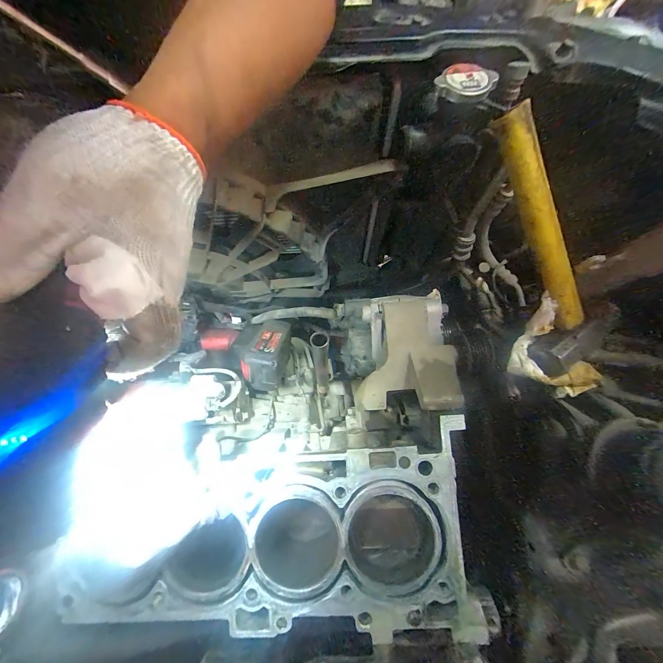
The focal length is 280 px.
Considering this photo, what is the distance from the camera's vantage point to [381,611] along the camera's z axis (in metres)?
0.28

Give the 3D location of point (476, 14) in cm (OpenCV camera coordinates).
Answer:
(61.1, -132.9, 116.8)

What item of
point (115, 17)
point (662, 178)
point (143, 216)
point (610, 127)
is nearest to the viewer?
point (143, 216)

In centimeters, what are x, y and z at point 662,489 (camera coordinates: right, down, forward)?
(28.3, 13.5, 23.8)

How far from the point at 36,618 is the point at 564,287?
0.68 meters

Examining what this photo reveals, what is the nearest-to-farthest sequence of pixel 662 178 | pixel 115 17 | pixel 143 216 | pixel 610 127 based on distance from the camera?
pixel 143 216, pixel 662 178, pixel 115 17, pixel 610 127

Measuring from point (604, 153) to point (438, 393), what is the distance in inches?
12.21

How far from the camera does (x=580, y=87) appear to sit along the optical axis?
0.37m

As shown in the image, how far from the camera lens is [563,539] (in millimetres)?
307

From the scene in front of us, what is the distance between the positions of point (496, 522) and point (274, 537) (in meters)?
0.29

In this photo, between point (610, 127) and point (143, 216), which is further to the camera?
point (610, 127)

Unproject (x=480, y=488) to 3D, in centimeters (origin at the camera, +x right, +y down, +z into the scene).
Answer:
(20.4, 21.5, 38.1)

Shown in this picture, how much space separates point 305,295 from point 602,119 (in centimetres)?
47.3

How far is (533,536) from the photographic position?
327 millimetres

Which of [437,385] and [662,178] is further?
[437,385]

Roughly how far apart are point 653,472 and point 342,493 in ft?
0.91

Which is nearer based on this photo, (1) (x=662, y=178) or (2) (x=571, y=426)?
(1) (x=662, y=178)

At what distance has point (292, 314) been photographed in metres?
0.46

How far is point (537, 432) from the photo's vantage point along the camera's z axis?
33.2 cm

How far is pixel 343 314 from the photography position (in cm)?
42.2

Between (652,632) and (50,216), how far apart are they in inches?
21.39

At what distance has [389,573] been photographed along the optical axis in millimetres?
289

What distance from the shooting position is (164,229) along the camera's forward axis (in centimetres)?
15.6
